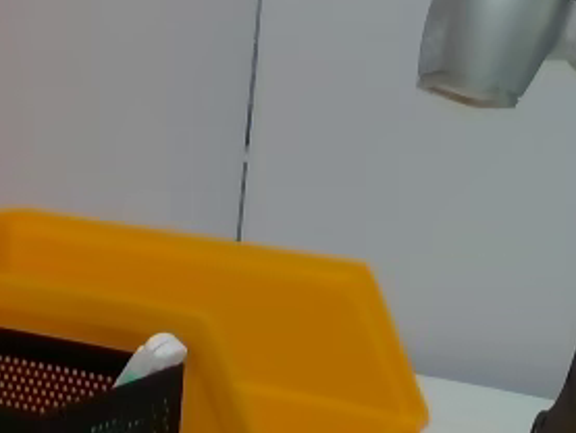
The distance between the lens and the spot at column 475, row 227 is 86.1 centimetres.
Comparing the spot at column 269, row 381 with the spot at column 556, row 334, the object at greater depth is the spot at column 556, row 334.
The front-to-back separation from the spot at column 321, row 302 back to the spot at column 500, row 309 is 31.7 centimetres.
The distance between the lens and the spot at column 244, row 419 is 41.6 centimetres.
